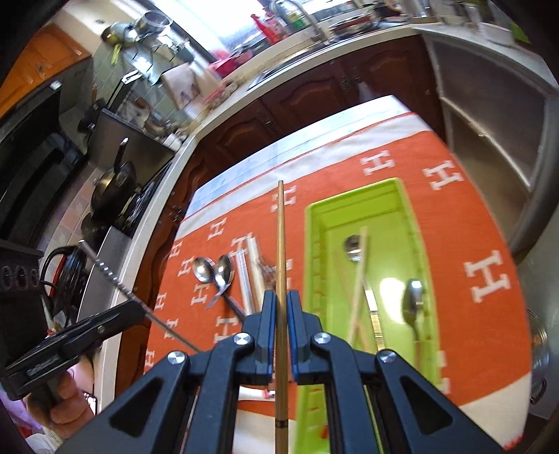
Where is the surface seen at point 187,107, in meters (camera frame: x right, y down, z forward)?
(-0.500, -0.719, 0.907)

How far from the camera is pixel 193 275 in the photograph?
0.423 metres

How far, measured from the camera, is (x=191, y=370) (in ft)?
0.211

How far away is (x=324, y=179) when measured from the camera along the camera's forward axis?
0.342 meters

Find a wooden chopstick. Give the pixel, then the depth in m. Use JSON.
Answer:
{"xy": [280, 244], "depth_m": 0.142}

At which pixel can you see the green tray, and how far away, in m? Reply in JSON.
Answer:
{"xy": [391, 203], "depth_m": 0.230}

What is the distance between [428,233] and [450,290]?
0.234 feet

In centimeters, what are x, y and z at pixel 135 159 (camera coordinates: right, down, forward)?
(-72.5, -40.7, 83.3)

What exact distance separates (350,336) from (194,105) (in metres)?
1.276

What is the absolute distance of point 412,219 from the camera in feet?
0.571

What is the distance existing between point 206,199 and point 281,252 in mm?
516

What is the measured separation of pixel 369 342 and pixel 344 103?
0.861 metres

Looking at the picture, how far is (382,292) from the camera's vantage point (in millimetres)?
201

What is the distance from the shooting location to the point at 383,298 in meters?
0.197

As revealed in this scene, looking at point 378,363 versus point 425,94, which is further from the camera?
point 425,94

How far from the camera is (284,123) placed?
80.9 cm

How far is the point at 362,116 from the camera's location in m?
0.385

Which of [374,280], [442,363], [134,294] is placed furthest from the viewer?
[134,294]

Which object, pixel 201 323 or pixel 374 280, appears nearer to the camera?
pixel 374 280
